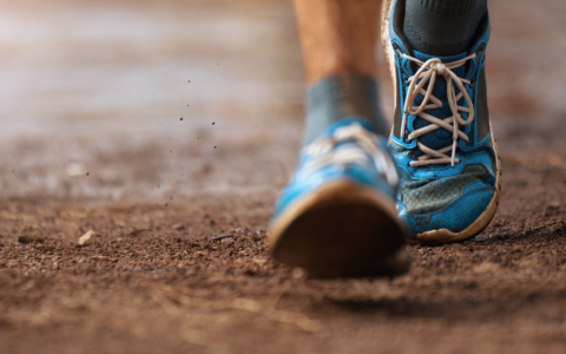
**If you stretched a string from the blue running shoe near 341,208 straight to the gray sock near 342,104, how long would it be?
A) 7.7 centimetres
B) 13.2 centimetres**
B)

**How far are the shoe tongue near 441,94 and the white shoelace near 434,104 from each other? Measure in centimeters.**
1.3 centimetres

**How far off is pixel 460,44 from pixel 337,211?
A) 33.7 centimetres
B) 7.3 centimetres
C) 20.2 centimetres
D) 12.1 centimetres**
A)

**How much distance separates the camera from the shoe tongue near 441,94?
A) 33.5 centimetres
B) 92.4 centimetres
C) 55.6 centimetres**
B)

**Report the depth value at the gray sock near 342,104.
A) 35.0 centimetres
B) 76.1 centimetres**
B)

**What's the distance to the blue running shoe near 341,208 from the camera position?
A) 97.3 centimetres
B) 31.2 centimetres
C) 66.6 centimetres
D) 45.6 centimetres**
C)

